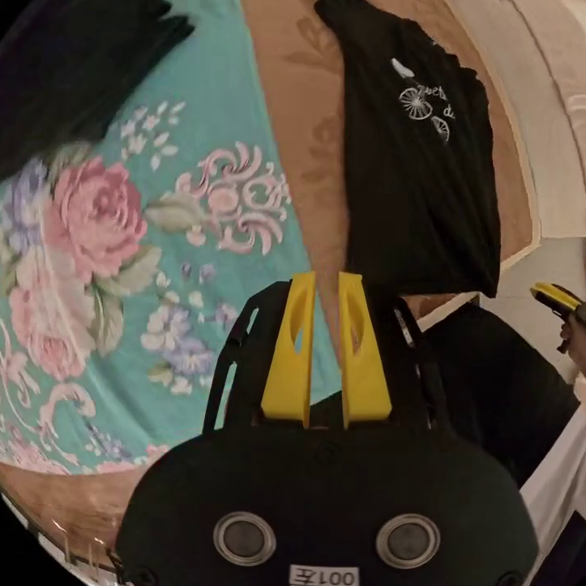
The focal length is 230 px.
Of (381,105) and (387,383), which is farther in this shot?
(381,105)

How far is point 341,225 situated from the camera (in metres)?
0.259

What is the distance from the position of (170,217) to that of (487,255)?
0.545 m

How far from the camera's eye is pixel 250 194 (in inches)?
8.67

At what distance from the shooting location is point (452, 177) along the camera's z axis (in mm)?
306

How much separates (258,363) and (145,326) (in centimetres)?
18.4

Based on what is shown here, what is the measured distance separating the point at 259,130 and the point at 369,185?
15.2 centimetres

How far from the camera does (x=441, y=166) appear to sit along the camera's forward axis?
0.296m

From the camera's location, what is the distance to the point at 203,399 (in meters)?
0.230

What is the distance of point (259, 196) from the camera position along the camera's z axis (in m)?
0.224

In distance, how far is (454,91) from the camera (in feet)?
0.919

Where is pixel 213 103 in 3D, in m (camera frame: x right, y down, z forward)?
(-0.098, -0.202, 0.191)

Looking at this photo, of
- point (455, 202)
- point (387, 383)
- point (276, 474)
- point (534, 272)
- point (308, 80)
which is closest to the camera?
point (276, 474)

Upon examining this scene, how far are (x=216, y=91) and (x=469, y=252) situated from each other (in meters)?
0.459

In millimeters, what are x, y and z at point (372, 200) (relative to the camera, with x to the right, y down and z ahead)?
(100, -119, 265)

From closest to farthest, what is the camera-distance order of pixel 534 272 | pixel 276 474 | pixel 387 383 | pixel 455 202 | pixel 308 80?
pixel 276 474 < pixel 387 383 < pixel 308 80 < pixel 455 202 < pixel 534 272

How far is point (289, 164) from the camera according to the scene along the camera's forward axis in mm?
230

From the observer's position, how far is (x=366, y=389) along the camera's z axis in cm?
6.7

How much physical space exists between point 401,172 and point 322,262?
7.19 inches

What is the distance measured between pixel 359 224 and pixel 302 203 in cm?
7.7

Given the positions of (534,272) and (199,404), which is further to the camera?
(534,272)

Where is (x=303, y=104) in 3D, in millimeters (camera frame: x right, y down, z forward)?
(3, -231, 222)

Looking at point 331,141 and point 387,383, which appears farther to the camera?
point 331,141
